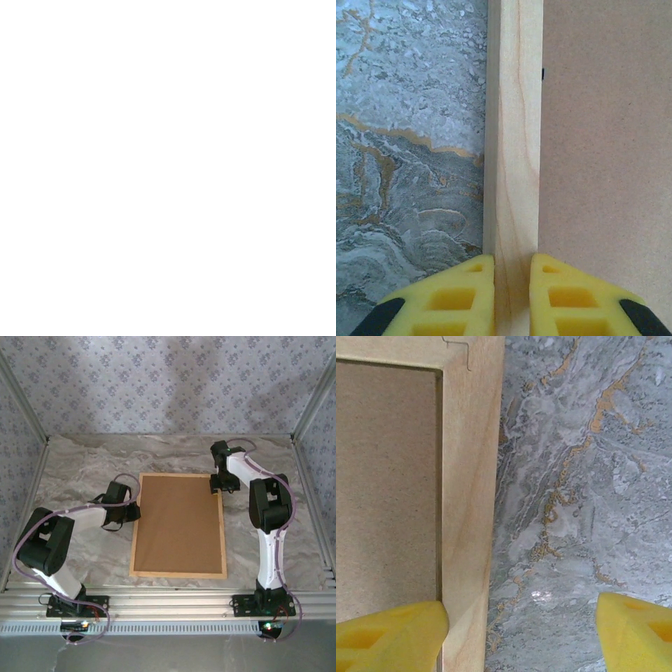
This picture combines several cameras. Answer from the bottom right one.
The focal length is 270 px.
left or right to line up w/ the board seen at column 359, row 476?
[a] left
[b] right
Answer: a
